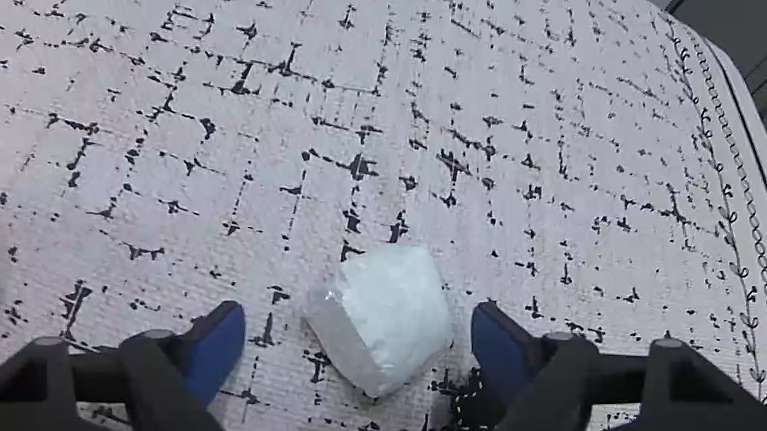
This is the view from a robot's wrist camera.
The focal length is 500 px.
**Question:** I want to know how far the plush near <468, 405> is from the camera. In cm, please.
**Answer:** 16.3 cm, roughly.

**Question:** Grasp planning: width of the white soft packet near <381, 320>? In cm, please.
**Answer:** 4.4 cm, roughly.

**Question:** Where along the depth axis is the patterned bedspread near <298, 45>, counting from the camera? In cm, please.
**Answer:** It's about 22.8 cm away.

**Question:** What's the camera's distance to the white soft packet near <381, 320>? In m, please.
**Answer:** Around 0.145 m.

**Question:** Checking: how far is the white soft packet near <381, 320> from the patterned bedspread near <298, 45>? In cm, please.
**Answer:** Close to 14.0 cm.

